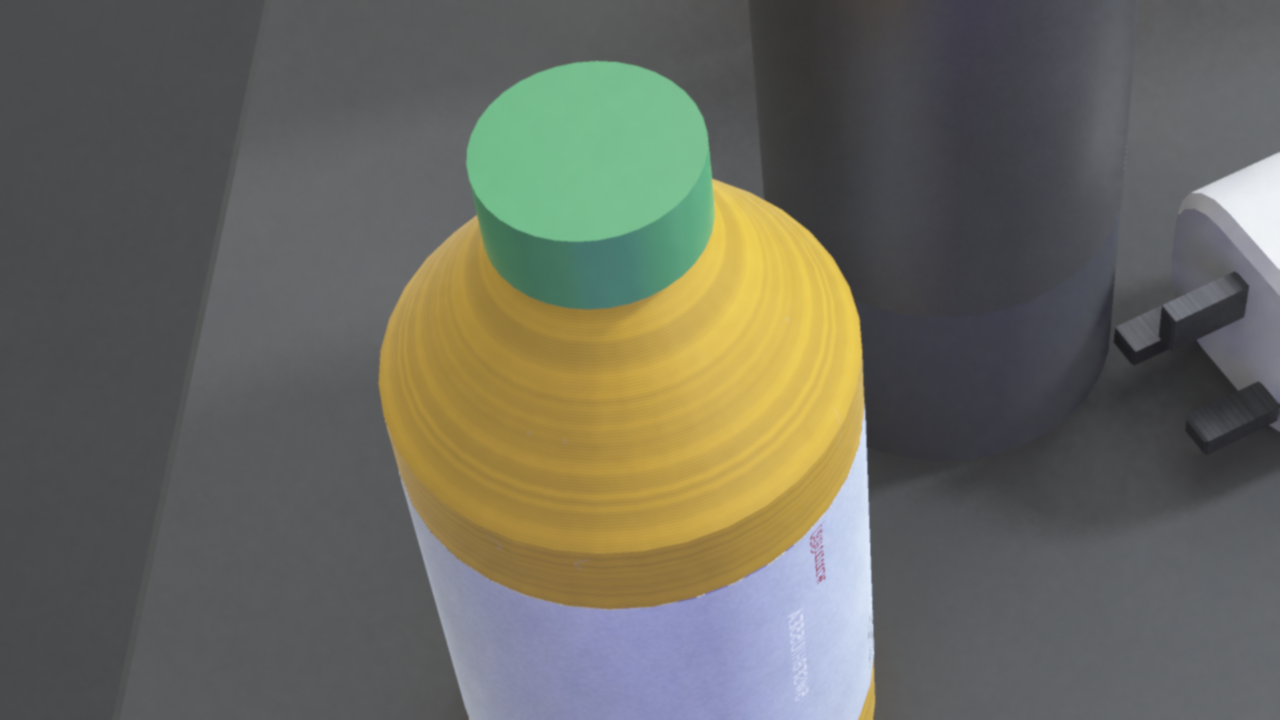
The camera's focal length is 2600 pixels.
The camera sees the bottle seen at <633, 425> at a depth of 32.8 cm.
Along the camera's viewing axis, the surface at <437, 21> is 52.7 cm out.
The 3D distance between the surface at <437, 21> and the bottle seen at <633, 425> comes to 21.7 cm.
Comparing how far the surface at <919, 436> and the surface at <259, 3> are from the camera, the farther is the surface at <259, 3>.
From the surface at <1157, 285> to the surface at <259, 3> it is 141.7 cm.
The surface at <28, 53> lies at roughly 180.9 cm from the camera.
